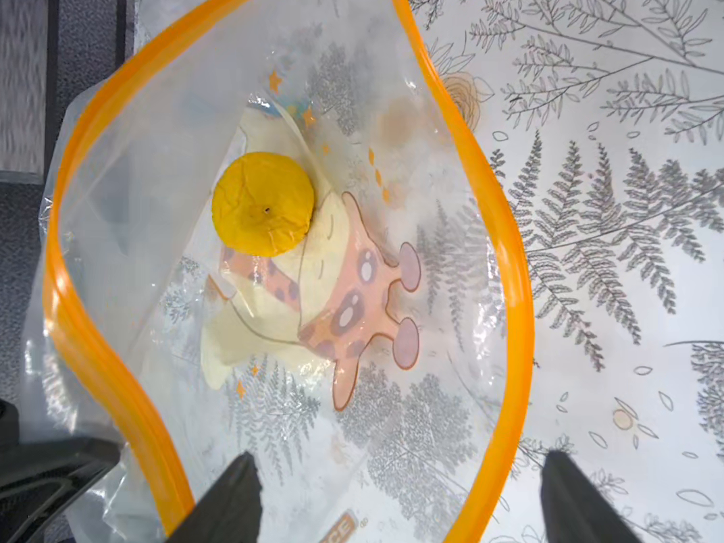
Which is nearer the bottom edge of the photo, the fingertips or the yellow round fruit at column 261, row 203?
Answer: the fingertips
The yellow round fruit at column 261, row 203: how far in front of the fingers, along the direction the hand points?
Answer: ~8.4 inches
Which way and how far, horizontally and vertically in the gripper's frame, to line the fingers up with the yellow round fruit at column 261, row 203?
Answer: left: 3.6 inches, then down: 1.6 inches
